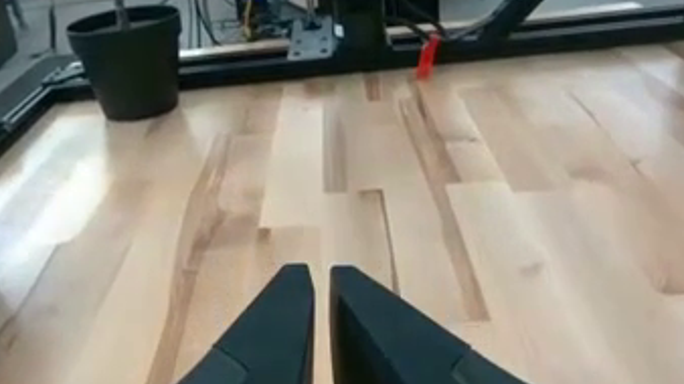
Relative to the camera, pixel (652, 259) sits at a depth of 0.396 metres.
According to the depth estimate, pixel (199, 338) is 0.348 metres from the camera.
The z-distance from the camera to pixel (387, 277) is 0.387 metres.
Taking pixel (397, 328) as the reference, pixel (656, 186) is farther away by 0.385 metres.
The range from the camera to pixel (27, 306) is 0.387 metres.
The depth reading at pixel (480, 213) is 0.449 metres.
